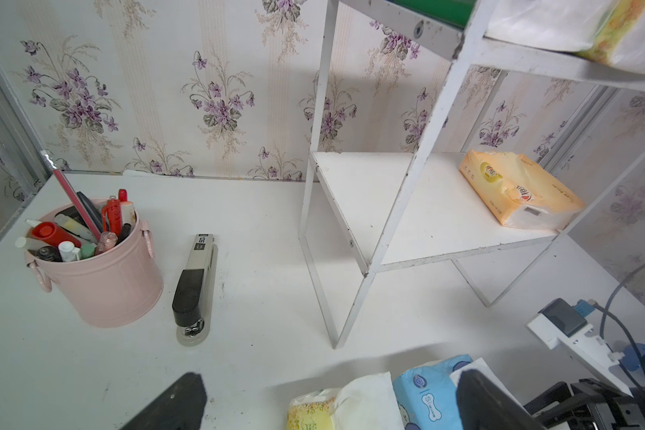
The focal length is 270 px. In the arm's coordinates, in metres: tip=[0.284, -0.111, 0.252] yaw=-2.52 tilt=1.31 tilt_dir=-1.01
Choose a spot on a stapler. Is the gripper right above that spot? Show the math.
Stapler: pixel (194, 282)
Spot straight below the gripper: below the image
Offset right in the image ≈ -0.133 m
Offset up in the image ≈ 0.164 m
Image right, in the arm's axes = (cos(yaw), sin(yaw)) = (cos(-2.52), sin(-2.52)) = (-0.813, -0.582)
Image up, in the arm's axes = (-sin(yaw), cos(yaw)) = (0.582, -0.813)
Move = offset right · image right + offset up · image up = -0.133 · (-0.813, -0.582) + 0.164 · (0.582, -0.813) = (0.204, -0.056) m
Goal = tip + move = (0.284, -0.111) + (0.204, -0.056) = (0.488, -0.167) m
Length of the move = √(0.204² + (-0.056)²) = 0.212 m
Lined up (within 0.02 m)? 0.212 ≥ 0.02, so no
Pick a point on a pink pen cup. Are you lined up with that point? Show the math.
Pink pen cup: pixel (98, 270)
Spot straight below the gripper: below the image
Offset right in the image ≈ -0.207 m
Offset up in the image ≈ 0.135 m
Image right, in the arm's axes = (cos(yaw), sin(yaw)) = (cos(-2.52), sin(-2.52)) = (-0.813, -0.582)
Image up, in the arm's axes = (-sin(yaw), cos(yaw)) = (0.582, -0.813)
Move = offset right · image right + offset up · image up = -0.207 · (-0.813, -0.582) + 0.135 · (0.582, -0.813) = (0.247, 0.011) m
Goal = tip + move = (0.284, -0.111) + (0.247, 0.011) = (0.531, -0.100) m
Length of the move = √(0.247² + 0.011²) = 0.247 m
Lined up (within 0.02 m)? 0.247 ≥ 0.02, so no
